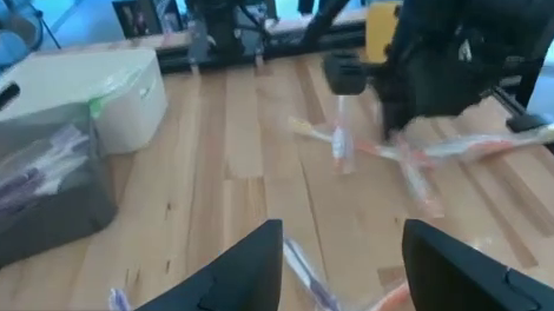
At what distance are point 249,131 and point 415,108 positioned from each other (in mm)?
231

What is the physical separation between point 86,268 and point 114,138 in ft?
0.555

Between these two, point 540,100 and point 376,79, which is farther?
point 540,100

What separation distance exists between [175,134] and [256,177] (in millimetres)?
151

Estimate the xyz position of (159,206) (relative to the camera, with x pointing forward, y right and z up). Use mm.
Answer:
(412, -122, -54)

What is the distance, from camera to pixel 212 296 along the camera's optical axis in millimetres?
63

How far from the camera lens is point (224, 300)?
61mm

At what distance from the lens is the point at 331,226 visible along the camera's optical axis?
14.07 inches

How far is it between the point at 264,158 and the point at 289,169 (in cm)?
3.8

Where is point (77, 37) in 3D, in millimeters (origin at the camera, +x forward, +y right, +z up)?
(3083, -1509, 898)

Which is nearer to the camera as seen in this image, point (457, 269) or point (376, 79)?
point (457, 269)

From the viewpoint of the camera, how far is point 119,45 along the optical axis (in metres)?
0.801

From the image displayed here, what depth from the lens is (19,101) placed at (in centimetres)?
54.1

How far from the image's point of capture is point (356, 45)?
654 mm

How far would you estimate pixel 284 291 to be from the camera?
310mm

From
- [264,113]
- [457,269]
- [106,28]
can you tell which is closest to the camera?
[457,269]

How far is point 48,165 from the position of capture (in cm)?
42.4

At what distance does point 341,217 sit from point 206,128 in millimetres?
237

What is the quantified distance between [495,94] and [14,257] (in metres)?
0.581

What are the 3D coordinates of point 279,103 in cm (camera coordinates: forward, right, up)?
(54.6, 0.5, 7.4)

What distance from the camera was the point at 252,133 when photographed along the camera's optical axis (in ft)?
1.629

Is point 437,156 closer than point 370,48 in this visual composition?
Yes

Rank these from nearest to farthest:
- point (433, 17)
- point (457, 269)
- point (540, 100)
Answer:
point (457, 269), point (433, 17), point (540, 100)
